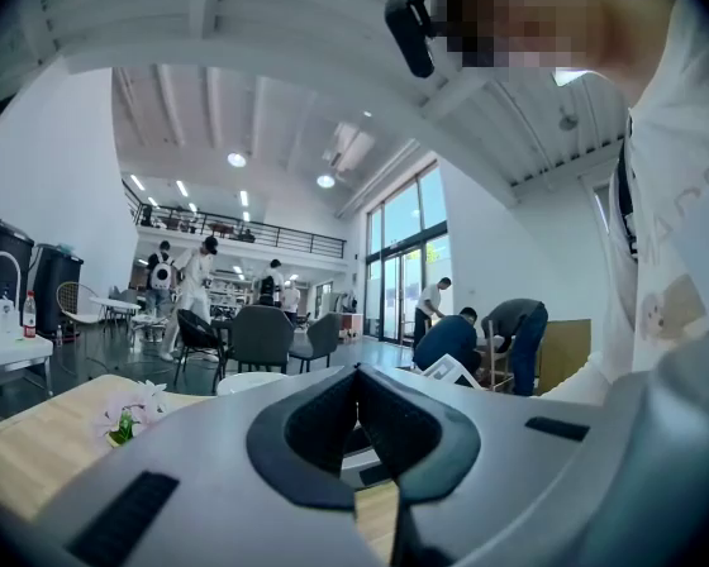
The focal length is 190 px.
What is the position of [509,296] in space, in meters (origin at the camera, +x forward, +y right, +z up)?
(2.477, 2.354, -0.232)

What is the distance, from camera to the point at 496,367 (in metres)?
2.16

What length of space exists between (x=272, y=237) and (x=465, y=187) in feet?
17.82

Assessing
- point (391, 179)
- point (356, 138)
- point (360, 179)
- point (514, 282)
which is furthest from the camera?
point (360, 179)

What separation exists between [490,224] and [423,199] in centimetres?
231.0

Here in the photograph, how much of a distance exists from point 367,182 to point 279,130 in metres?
3.07

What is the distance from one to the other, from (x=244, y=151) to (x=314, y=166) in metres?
2.51

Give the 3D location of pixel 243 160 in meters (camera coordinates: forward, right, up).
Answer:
(4.417, -3.218, 3.570)

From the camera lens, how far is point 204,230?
4.98m

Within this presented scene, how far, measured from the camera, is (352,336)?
5.62m

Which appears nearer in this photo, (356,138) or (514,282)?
(514,282)

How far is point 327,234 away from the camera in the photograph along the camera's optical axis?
6.63 metres

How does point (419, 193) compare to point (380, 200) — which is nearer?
point (419, 193)

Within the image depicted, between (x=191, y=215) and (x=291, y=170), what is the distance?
12.463 ft

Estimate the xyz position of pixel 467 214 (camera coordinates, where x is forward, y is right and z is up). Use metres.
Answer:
(3.178, 2.142, 1.271)

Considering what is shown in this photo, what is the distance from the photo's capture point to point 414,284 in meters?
4.82

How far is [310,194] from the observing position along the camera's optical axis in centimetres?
629.5

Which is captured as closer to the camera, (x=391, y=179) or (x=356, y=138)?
(x=356, y=138)

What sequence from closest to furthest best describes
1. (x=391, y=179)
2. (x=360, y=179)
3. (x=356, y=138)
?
(x=356, y=138), (x=391, y=179), (x=360, y=179)

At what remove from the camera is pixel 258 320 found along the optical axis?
1240mm

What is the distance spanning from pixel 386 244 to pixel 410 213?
4.186 feet

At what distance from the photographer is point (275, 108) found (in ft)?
11.49

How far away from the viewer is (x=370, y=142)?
14.754ft
